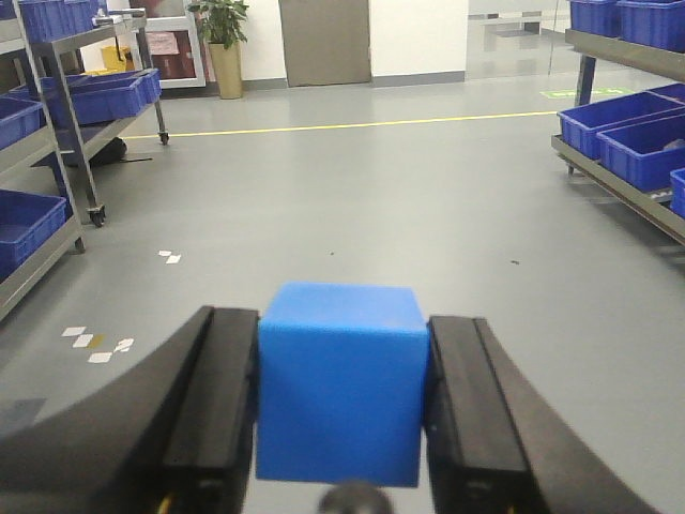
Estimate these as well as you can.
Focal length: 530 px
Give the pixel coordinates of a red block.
I can't find the red block in this picture.

